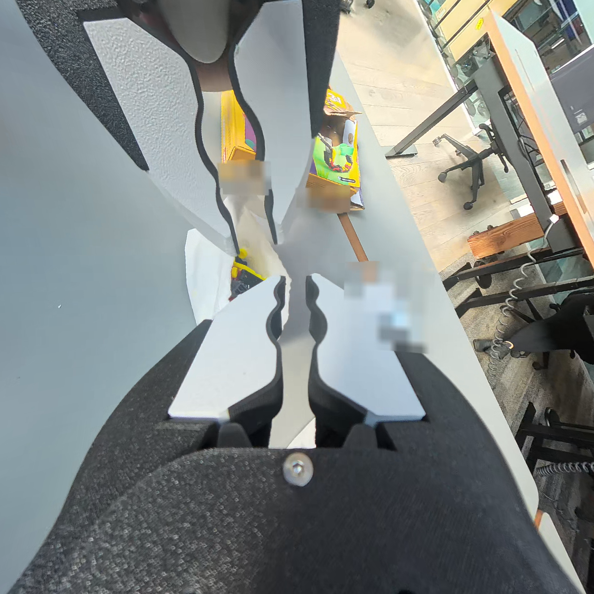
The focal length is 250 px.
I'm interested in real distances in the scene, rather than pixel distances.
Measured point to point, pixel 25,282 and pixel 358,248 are 33 centimetres apart.
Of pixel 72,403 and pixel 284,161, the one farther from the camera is pixel 72,403.
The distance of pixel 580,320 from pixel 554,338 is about 18 centimetres.
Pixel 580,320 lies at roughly 161 centimetres from the camera.
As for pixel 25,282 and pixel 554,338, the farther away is pixel 554,338.
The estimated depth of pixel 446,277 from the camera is 179 centimetres.
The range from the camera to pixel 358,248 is 35 centimetres.
